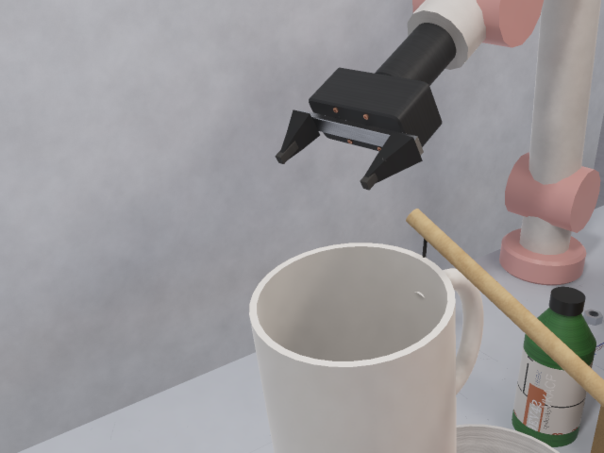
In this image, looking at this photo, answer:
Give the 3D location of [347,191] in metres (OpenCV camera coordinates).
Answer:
(0.066, -0.051, 1.117)

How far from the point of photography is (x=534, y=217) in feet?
3.275

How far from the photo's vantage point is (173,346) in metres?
1.016

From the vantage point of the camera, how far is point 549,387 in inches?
27.65

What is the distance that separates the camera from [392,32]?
1.062 m

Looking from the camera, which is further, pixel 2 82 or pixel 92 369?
pixel 92 369

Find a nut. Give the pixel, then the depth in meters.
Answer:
[593,317], 0.917 meters

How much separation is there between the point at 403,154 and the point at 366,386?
336mm

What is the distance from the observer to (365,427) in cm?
29.5

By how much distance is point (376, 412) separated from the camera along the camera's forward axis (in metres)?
0.292

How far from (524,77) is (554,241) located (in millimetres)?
389

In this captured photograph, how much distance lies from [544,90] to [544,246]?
0.691ft

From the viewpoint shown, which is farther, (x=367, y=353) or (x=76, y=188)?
(x=76, y=188)

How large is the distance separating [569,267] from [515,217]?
1.397 ft

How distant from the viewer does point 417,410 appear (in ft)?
0.981

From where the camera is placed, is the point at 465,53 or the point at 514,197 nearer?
the point at 465,53

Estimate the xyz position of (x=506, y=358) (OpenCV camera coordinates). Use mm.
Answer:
(227, 147, 859)

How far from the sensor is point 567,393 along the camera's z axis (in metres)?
0.702
